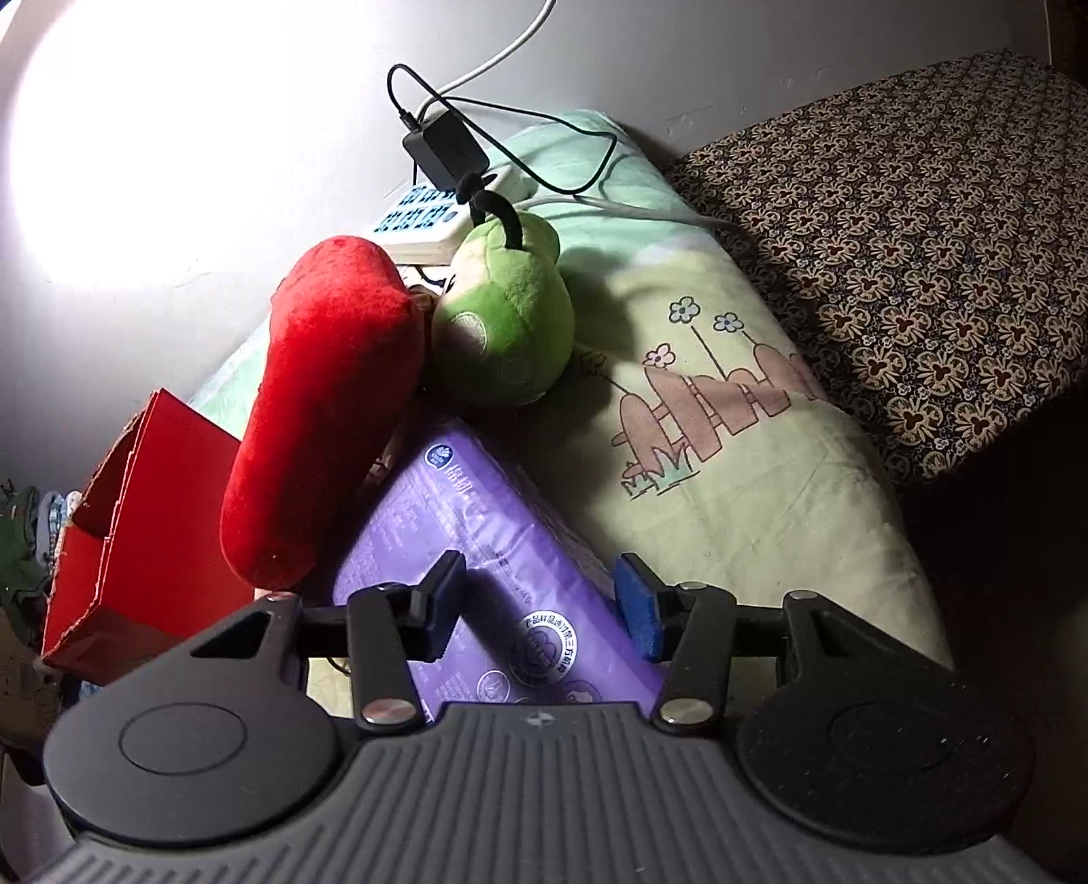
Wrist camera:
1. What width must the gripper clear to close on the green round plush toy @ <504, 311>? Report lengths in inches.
2.7 in.
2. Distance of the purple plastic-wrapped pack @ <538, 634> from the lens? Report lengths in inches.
4.8 in.
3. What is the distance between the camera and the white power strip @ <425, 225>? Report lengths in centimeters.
38.3 cm.
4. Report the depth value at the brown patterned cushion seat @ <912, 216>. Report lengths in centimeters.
33.5 cm.
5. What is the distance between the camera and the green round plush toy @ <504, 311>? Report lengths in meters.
0.225 m.
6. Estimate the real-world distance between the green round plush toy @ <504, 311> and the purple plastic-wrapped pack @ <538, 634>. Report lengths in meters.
0.149 m.
